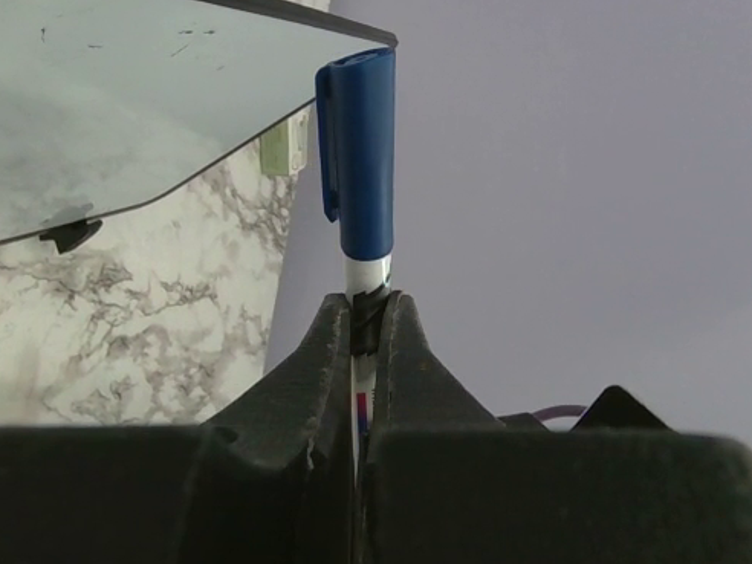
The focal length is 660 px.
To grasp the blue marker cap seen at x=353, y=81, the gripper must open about 1.4 cm.
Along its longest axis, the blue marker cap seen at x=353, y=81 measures 4.0 cm.
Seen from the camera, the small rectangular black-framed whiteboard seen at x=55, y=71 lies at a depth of 18.2 cm.
